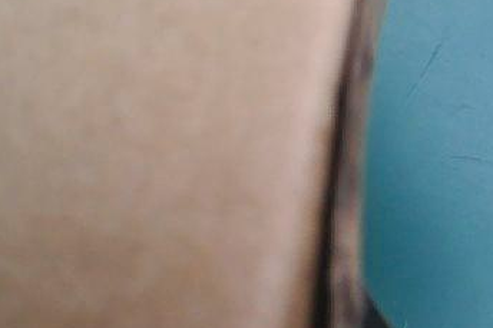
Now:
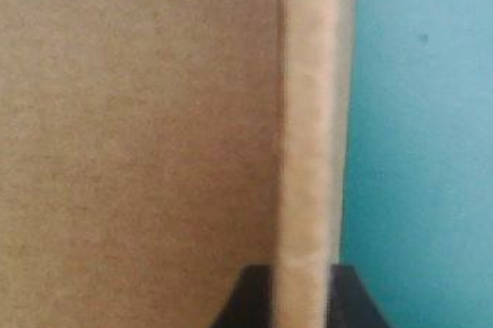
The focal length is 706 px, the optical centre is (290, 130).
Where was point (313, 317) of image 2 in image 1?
moved
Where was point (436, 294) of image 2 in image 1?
out of view
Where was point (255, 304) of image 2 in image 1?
on the gripper
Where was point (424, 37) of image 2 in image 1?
out of view
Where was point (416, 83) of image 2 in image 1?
out of view
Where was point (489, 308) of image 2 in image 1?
out of view
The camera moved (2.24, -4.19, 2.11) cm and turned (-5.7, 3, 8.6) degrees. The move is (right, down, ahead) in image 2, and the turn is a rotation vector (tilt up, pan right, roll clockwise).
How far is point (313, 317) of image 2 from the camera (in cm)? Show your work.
Match in image 1: it moved, so can't triangulate
Depth ≈ 7.7 cm
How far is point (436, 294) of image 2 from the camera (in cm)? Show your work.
Match in image 1: out of view, so can't triangulate
Depth ≈ 27.5 cm
